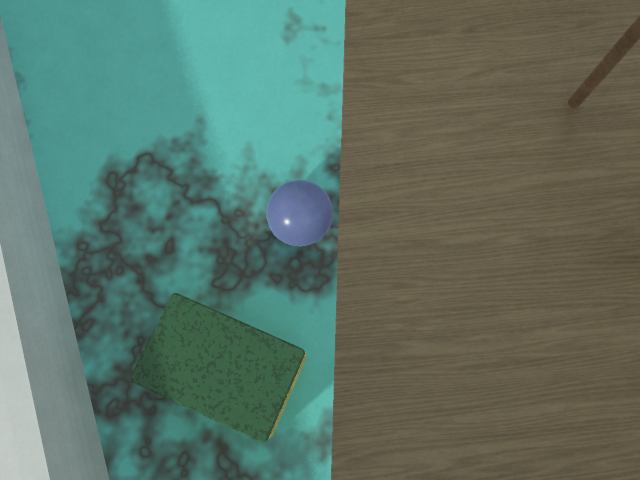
Q1. What's farther from the viewpoint: the sponge at (219,367) or the spot at (120,26)? Answer in a sentence.
A1. Ranking the sponge at (219,367) and the spot at (120,26) by depth, the farther comes out as the spot at (120,26).

Q2. What's farther from the viewpoint: the spot at (378,175) or the ball at (299,213)? Answer in a sentence.
A2. Ranking the spot at (378,175) and the ball at (299,213) by depth, the farther comes out as the spot at (378,175).

Q3. What's farther from the viewpoint: the spot at (46,330) or the spot at (635,46)? Answer in a sentence.
A3. Ranking the spot at (46,330) and the spot at (635,46) by depth, the farther comes out as the spot at (635,46).

Q4. From this vantage point, how far off is the spot at (68,357) in centimeters? Answer in a sentence.
A4. The distance from the camera to the spot at (68,357) is 35.4 centimetres.

Q5. How far is the sponge at (219,367) from the ball at (299,213) in centimeters? Answer in a sentence.
A5. The sponge at (219,367) and the ball at (299,213) sit about 10.2 centimetres from each other.

Q6. Estimate depth: the spot at (313,356). (Unit: centimeters) Answer in a sentence.
A6. The camera sees the spot at (313,356) at a depth of 37.2 centimetres.

Q7. Give the depth of the spot at (2,405) relative to the camera. (Unit: centimeters) Answer in a sentence.
A7. The range from the camera to the spot at (2,405) is 36.3 centimetres.

